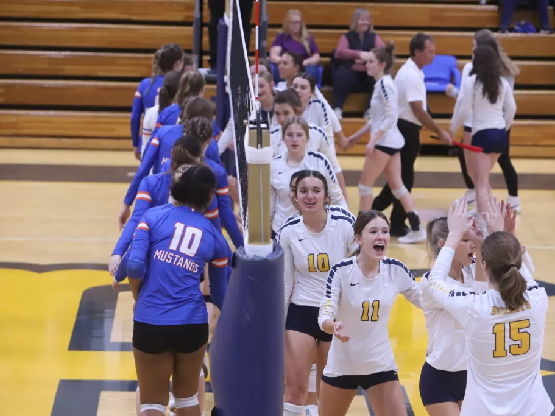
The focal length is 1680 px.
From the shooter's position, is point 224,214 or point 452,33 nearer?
point 224,214

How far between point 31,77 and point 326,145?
13981 mm

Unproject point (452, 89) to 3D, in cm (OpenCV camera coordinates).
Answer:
(215, -146, 2069)

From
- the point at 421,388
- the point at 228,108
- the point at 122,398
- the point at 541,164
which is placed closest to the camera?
the point at 421,388

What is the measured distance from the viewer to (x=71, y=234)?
608 inches

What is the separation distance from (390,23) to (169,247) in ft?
60.0

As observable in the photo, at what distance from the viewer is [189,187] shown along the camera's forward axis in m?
7.30

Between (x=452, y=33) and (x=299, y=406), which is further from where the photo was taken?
(x=452, y=33)

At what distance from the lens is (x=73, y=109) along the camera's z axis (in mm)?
24334

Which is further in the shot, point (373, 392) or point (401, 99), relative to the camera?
point (401, 99)

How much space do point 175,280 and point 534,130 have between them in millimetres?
17026

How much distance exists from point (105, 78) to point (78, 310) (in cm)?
1356

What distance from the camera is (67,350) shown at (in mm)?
10392

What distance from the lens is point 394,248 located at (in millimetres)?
14938

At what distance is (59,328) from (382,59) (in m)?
4.47

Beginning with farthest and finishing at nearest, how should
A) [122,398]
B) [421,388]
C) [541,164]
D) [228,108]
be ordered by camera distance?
[541,164] → [228,108] → [122,398] → [421,388]

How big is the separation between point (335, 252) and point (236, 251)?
2580 mm

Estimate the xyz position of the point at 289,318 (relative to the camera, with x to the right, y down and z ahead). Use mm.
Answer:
(57, 543, 8226)

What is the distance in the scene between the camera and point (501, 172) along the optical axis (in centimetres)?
2179

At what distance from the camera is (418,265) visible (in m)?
13.9

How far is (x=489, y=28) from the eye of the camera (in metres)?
25.2

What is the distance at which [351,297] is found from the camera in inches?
288

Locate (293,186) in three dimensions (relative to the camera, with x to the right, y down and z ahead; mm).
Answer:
(80, -111, 8531)
